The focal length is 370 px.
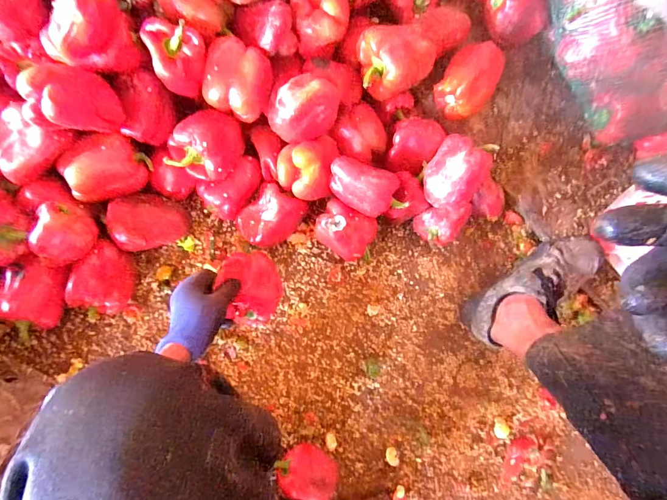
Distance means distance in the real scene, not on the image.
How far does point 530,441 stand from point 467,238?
0.386 meters

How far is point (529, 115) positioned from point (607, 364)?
47.6cm

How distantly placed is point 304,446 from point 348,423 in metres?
0.089

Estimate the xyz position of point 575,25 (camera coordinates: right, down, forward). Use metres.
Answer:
(0.378, -0.351, 0.579)

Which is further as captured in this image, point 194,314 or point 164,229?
point 164,229

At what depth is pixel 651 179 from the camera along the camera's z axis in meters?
0.197

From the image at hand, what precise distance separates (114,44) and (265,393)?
581 millimetres

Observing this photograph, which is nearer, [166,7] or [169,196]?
[166,7]

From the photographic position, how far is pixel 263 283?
60.3cm

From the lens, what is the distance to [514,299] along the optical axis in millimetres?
603

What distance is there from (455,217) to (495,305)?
0.161 m

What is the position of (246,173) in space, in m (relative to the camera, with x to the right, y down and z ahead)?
(-0.146, -0.129, 0.622)

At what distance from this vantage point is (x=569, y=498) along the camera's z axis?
68.0cm

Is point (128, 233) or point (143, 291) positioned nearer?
point (128, 233)

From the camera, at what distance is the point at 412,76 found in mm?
576

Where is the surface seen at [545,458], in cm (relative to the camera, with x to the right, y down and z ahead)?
(38.5, 38.0, 67.2)

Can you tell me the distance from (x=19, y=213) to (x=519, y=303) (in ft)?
2.555

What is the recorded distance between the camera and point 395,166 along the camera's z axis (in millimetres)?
641

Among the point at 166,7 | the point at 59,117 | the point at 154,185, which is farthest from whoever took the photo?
the point at 154,185

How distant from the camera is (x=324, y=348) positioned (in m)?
0.659

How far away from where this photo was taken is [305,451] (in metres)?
0.602

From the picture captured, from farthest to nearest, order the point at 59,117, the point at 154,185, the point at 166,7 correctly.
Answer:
the point at 154,185 → the point at 166,7 → the point at 59,117

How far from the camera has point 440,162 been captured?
57.3 centimetres
